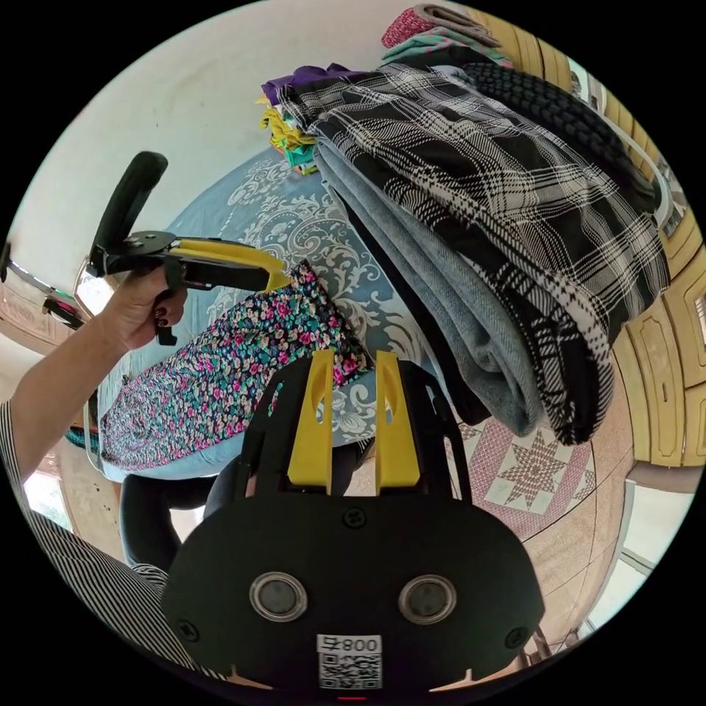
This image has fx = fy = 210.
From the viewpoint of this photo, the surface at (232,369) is 0.334 m away.
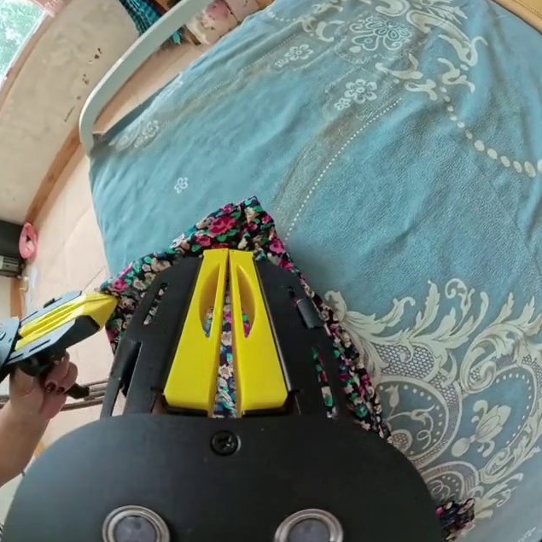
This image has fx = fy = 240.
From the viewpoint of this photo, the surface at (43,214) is 2.445 m away.
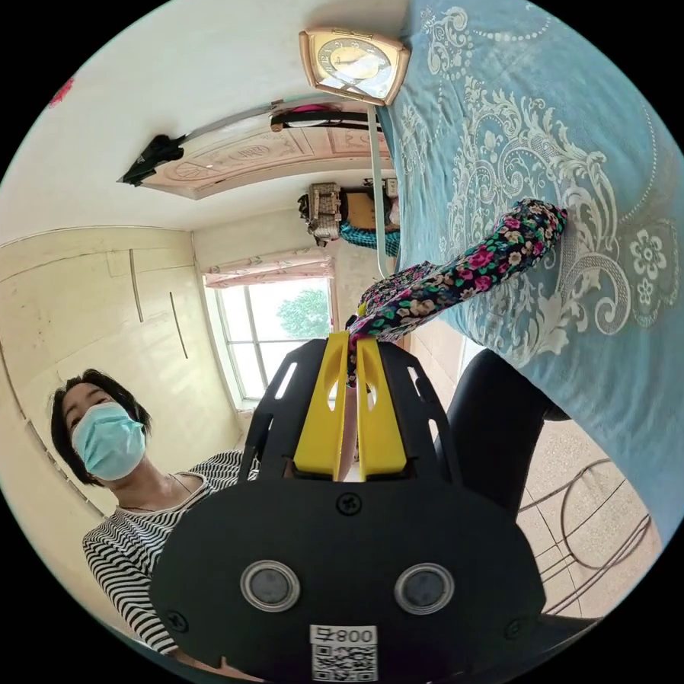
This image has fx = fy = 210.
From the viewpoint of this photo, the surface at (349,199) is 2.433 m away.
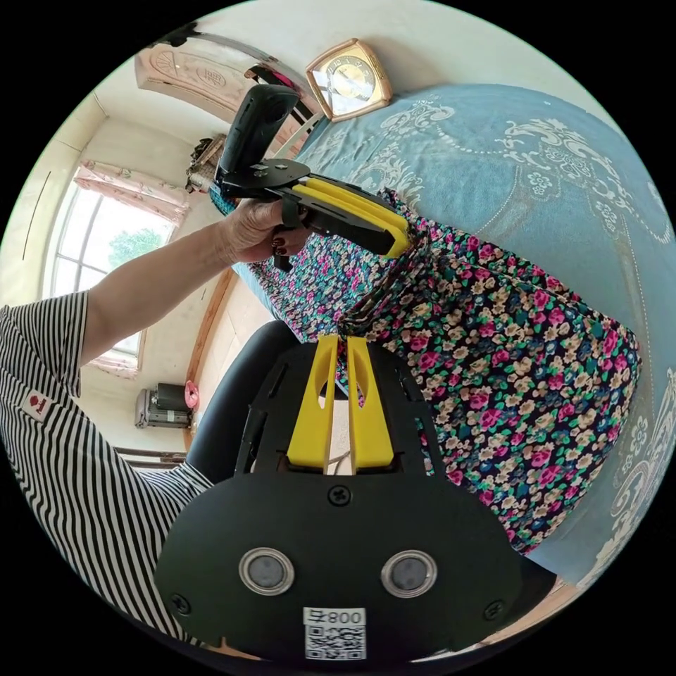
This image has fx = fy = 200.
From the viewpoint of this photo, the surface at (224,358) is 2.615 m away.
